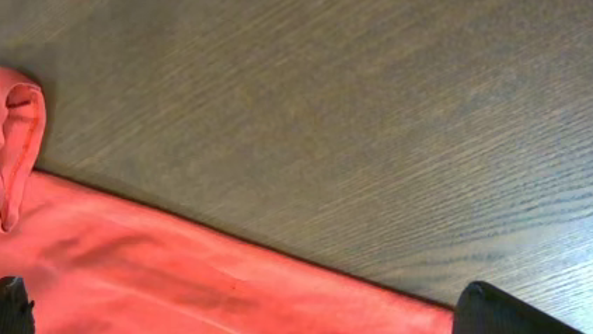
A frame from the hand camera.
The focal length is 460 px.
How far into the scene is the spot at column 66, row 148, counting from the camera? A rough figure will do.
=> 33cm
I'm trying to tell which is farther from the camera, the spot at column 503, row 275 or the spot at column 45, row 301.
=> The spot at column 45, row 301
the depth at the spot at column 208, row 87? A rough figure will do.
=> 31cm
